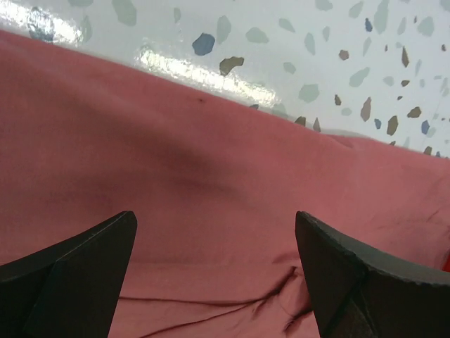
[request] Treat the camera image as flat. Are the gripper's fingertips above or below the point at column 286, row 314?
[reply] Above.
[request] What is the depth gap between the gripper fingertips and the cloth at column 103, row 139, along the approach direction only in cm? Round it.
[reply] 5
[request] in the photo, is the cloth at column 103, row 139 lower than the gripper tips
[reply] No.
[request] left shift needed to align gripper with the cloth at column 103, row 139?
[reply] Yes.
